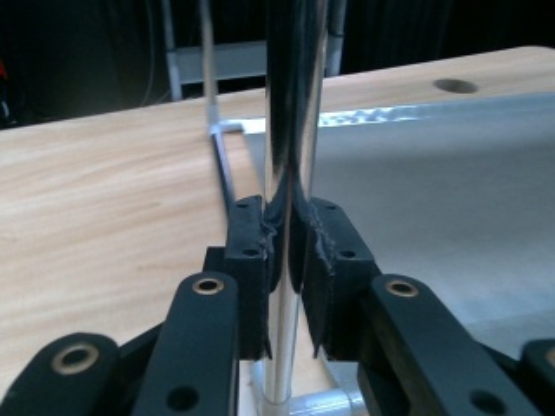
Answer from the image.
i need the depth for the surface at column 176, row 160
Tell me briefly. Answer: In this image, the depth of the surface at column 176, row 160 is roughly 30.9 cm.
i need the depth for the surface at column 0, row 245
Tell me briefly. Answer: In this image, the depth of the surface at column 0, row 245 is roughly 22.1 cm.
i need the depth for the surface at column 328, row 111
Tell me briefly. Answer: In this image, the depth of the surface at column 328, row 111 is roughly 39.6 cm.
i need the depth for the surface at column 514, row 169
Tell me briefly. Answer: In this image, the depth of the surface at column 514, row 169 is roughly 31.4 cm.
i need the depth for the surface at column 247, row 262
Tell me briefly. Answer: In this image, the depth of the surface at column 247, row 262 is roughly 7.8 cm.
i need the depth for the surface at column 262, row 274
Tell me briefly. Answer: In this image, the depth of the surface at column 262, row 274 is roughly 7.9 cm.
